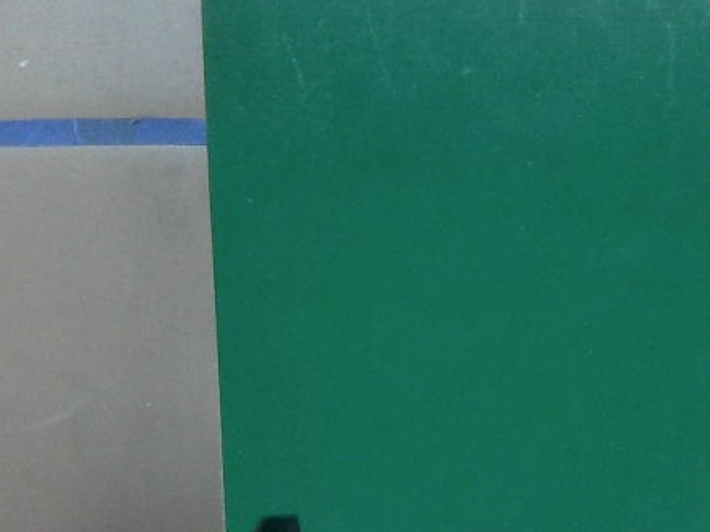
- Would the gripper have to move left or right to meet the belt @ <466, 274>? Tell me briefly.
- Left.
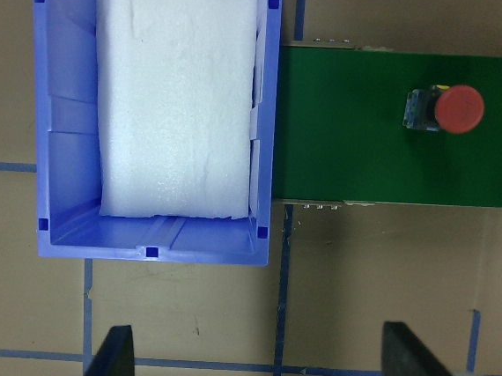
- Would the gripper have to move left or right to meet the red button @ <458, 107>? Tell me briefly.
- Right.
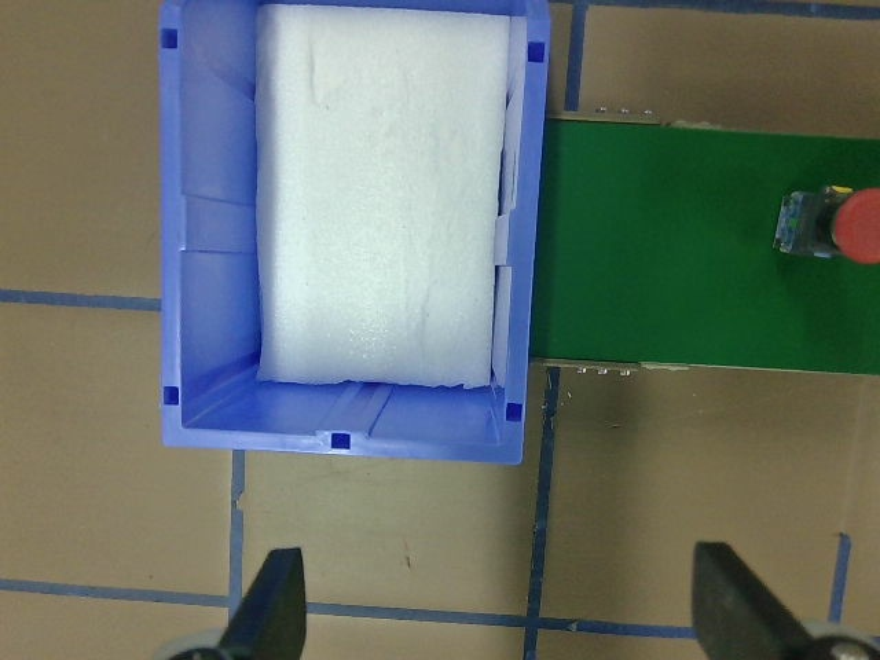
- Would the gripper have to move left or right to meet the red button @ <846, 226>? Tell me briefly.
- Right.
